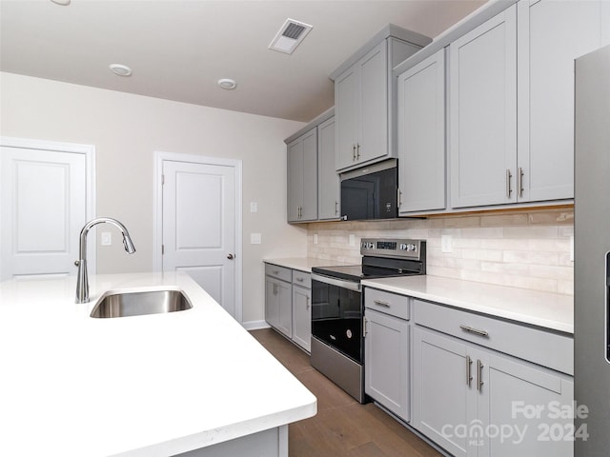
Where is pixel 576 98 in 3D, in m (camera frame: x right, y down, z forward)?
(0.81, -0.39, 1.01)

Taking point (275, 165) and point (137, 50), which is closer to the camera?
point (137, 50)

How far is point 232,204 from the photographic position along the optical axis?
400cm

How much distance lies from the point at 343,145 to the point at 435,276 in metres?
1.27

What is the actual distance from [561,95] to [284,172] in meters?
3.15

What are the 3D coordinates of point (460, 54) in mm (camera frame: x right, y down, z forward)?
(876, -978, 1913)

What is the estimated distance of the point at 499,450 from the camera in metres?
1.43

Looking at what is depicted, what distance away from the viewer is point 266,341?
368 centimetres

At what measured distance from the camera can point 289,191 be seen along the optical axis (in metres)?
4.22

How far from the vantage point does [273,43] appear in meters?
2.57

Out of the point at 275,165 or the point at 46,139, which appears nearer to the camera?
the point at 46,139

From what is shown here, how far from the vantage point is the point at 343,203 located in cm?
304

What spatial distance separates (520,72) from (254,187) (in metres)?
2.99

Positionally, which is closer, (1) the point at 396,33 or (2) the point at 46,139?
(1) the point at 396,33

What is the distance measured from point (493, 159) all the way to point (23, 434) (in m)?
1.98

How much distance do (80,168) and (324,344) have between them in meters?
2.84

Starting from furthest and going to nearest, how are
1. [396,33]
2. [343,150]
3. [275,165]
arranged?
[275,165] → [343,150] → [396,33]

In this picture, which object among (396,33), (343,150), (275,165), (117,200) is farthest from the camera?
(275,165)

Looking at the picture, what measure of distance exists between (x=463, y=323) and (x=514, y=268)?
622mm

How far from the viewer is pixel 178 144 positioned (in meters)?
3.72

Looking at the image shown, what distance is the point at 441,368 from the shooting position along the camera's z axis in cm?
169

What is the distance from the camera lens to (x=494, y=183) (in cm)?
174

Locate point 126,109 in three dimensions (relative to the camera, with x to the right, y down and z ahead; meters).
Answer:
(-1.83, -1.22, 3.49)
